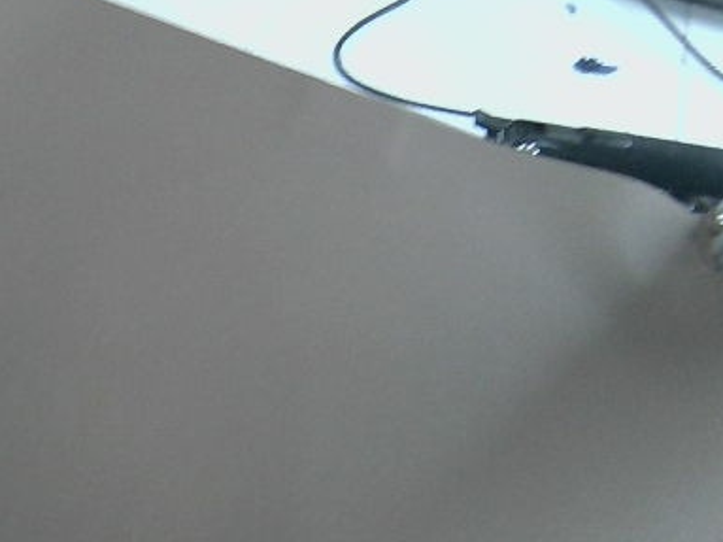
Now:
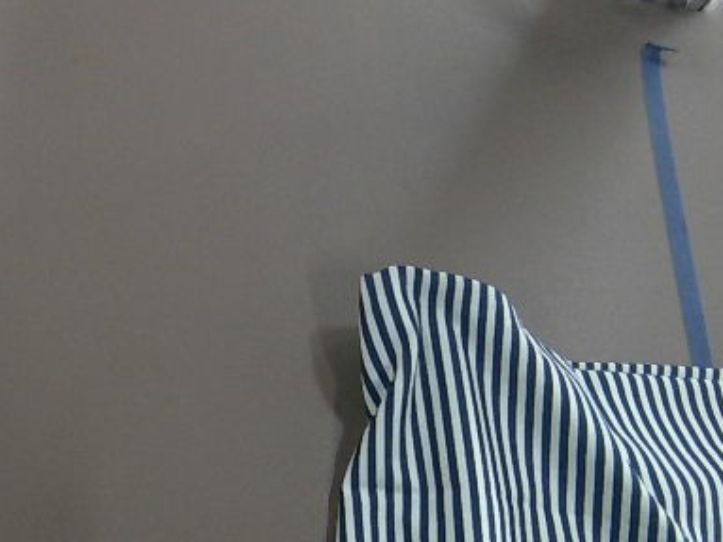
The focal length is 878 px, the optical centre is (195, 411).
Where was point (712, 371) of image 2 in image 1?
out of view
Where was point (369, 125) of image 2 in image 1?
[363, 371]
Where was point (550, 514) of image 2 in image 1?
out of view
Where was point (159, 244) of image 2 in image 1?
[0, 463]
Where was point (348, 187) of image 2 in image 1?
[304, 450]
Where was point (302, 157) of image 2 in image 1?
[254, 392]
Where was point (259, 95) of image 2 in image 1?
[224, 297]
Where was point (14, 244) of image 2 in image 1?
out of view
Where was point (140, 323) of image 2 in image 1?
out of view
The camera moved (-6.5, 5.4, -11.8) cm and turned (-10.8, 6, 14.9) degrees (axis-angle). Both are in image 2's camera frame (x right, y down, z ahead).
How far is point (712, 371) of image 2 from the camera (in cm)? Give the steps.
Match in image 1: out of view, so can't triangulate
Estimated depth ≈ 36.9 cm
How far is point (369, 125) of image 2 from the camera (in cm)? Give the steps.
Match in image 1: (363, 371)
Lens distortion: small
Corrected for the turn = (363, 371) rotated by (10.8, -6, -14.9) degrees = (236, 174)
Parallax in x = 236 - 369 = -133 px
Pixels from centre = 236 - 195 = 41 px
Depth = (focal length * move right - pixels from centre * move ahead) / parallax = (878 * (-6.5) - 41 * (-11.8)) / (-133) = (-5707 - (-483.8)) / (-133) = -5223.2 / (-133) = 39.3 cm
